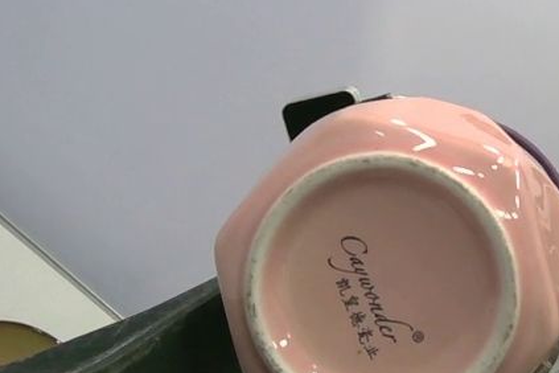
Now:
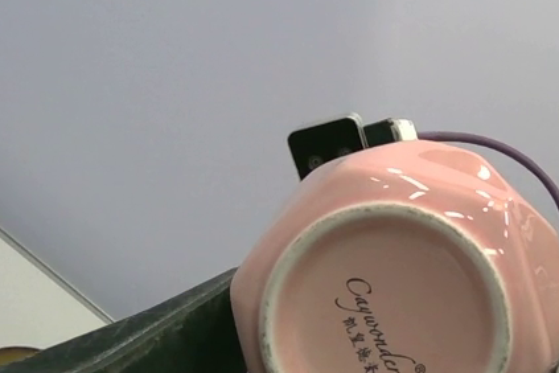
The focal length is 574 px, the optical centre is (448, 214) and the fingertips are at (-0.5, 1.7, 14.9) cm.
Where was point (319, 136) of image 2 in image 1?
[314, 108]
